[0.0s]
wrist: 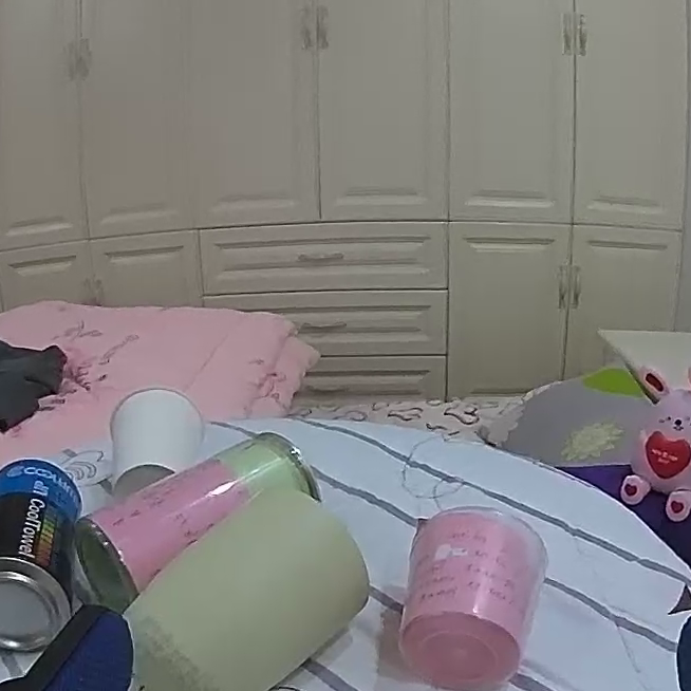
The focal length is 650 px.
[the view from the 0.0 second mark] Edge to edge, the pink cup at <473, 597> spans 6cm.
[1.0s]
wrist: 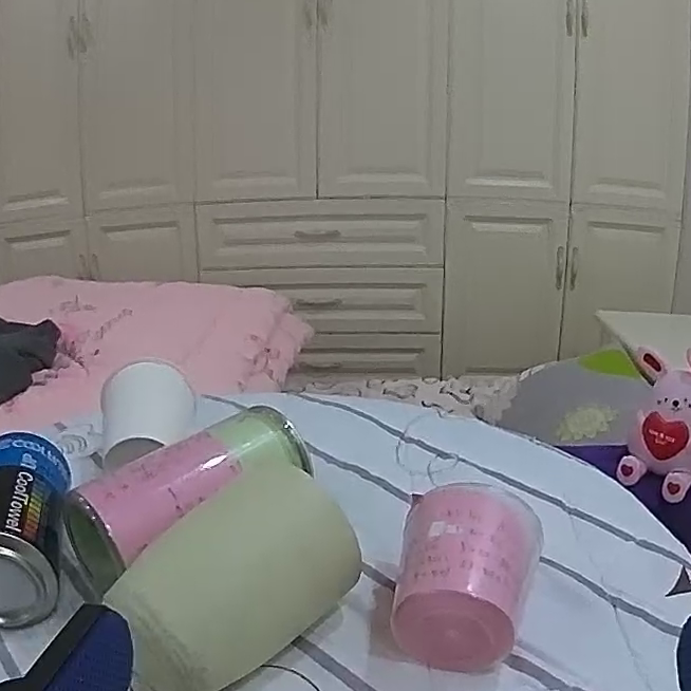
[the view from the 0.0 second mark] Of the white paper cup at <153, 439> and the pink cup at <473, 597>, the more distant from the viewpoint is the white paper cup.
